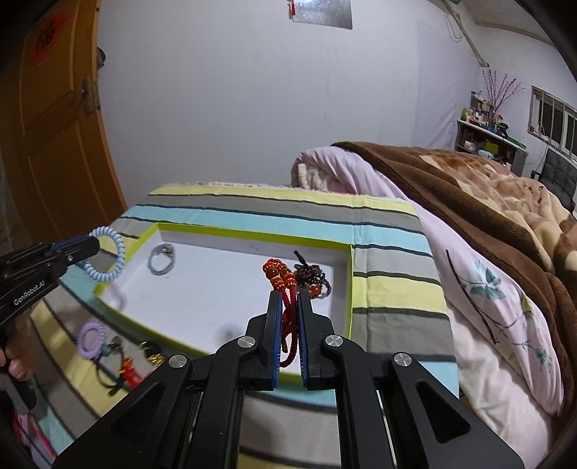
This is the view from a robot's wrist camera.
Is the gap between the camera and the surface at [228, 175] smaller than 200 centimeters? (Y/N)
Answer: Y
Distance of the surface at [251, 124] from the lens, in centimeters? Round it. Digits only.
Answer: 114
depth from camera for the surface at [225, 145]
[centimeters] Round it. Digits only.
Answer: 118
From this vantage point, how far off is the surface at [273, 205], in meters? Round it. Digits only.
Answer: 0.38
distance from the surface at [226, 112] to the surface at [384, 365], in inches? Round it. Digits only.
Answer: 52
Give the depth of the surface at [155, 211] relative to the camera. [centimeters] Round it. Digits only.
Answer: 39
